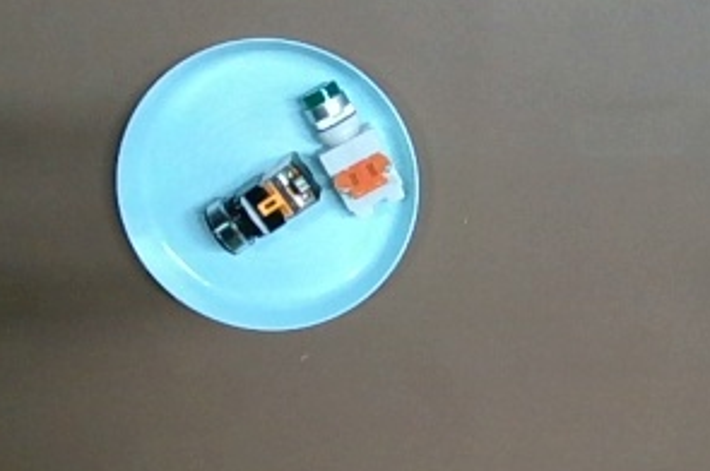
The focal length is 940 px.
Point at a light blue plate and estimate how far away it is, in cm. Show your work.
Location: (220, 116)
Opposite edges: (116, 185), (417, 185)
Size in pixels = 417 - 116 = 301 px
Actual size ~ 18.5 cm
Depth = focal length * actual size / size in pixels = 940 * 18.5 / 301 = 57.8 cm
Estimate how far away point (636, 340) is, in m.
0.625
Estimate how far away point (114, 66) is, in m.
0.563
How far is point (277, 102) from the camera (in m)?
0.570
